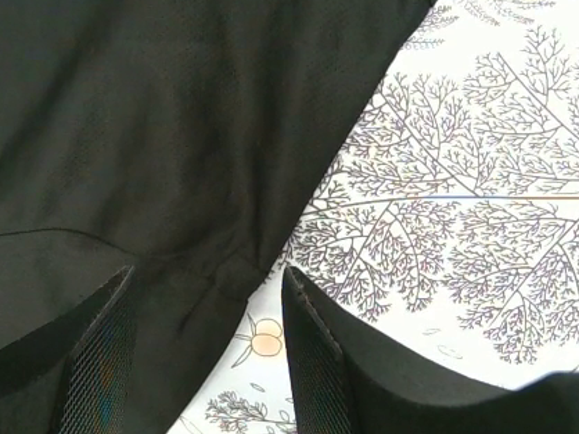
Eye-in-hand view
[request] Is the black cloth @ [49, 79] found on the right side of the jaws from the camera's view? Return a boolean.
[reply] false
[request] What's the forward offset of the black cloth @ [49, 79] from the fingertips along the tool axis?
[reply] about 3.0 inches
